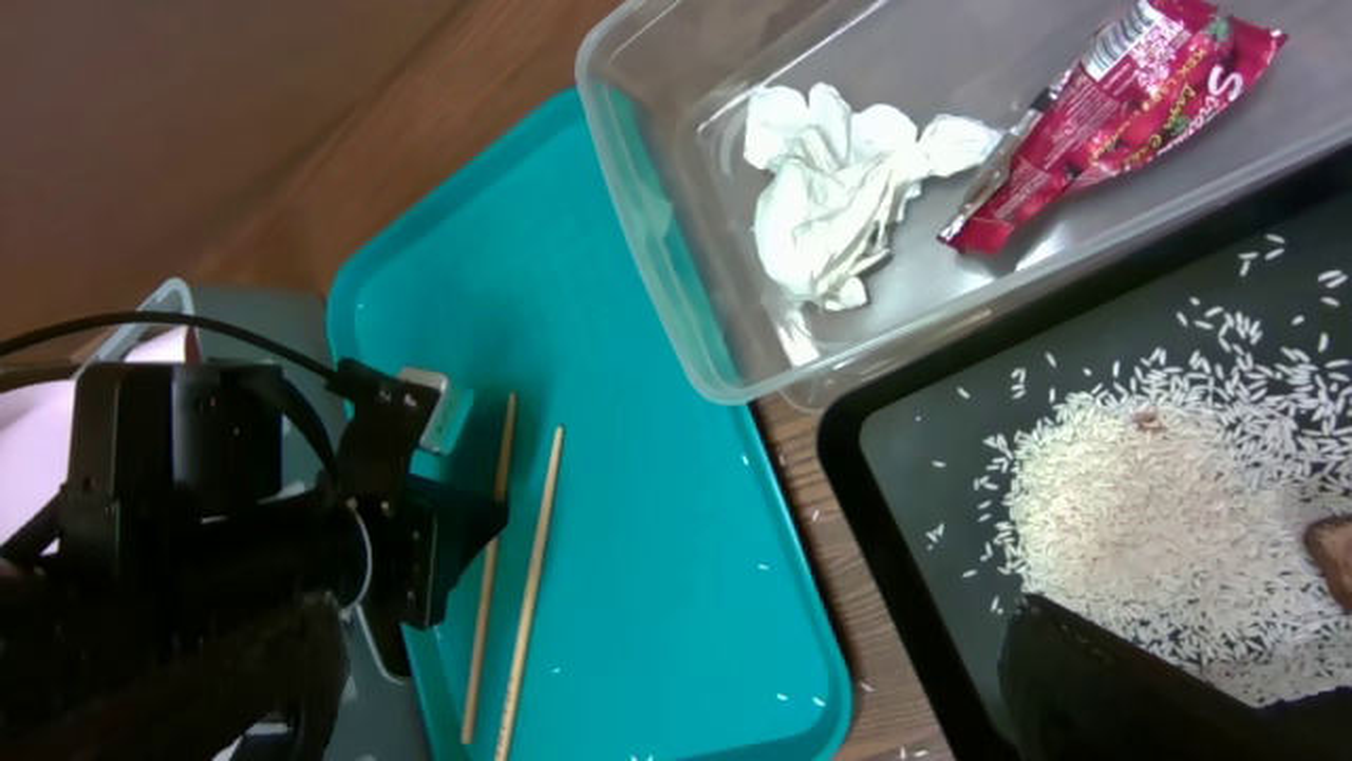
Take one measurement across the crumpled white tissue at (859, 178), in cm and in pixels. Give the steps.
Real size: about 10.3 cm
Endpoints: (829, 309), (877, 104)
Size in pixels = sqrt((877 - 829)^2 + (309 - 104)^2) = 211 px
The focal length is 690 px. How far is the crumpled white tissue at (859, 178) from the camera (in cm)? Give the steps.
Depth = focal length * real size / size in pixels = 690 * 10.3 / 211 = 33.7 cm
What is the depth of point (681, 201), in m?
0.387
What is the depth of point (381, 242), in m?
0.508
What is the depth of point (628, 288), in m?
0.415
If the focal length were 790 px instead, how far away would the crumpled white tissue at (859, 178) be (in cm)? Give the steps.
Depth = focal length * real size / size in pixels = 790 * 10.3 / 211 = 38.6 cm
